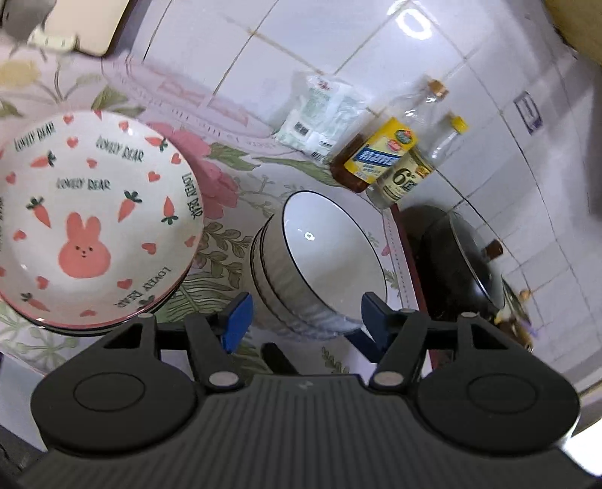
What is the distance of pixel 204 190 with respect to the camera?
0.979 ft

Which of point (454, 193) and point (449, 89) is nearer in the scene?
point (449, 89)

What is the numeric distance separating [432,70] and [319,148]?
9.93 inches

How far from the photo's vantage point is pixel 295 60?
393 millimetres

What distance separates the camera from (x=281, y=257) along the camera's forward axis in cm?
18.2

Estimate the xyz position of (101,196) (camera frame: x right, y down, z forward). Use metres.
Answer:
(-0.169, -0.031, 0.189)

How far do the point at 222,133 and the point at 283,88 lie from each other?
13.9 cm

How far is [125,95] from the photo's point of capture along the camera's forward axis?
0.962ft

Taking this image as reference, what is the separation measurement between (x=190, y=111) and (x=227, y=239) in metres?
0.219

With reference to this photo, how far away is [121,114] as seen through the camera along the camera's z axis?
0.274 meters

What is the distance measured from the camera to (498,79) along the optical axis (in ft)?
1.278

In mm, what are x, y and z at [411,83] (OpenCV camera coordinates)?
(188, -262, 421)

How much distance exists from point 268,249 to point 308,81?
31.9 cm

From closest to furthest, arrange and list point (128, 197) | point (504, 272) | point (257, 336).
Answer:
point (128, 197), point (257, 336), point (504, 272)

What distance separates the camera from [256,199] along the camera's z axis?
346mm

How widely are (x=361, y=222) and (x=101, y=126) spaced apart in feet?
1.351

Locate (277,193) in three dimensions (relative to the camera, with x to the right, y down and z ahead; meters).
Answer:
(-0.036, -0.054, 0.380)

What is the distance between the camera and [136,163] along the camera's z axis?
0.224 m

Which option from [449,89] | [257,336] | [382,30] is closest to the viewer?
[257,336]

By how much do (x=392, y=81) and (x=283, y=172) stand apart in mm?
251

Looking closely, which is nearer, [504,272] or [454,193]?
[454,193]

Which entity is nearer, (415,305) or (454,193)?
(415,305)

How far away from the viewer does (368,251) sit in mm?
262
